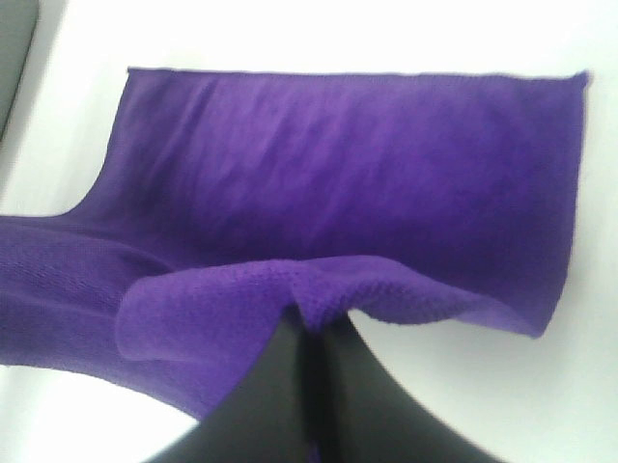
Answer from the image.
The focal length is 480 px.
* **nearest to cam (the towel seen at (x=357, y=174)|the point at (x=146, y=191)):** the towel seen at (x=357, y=174)
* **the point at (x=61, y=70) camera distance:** 0.387 m
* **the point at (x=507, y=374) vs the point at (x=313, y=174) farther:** the point at (x=313, y=174)
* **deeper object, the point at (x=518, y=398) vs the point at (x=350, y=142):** the point at (x=350, y=142)
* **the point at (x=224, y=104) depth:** 0.314 m
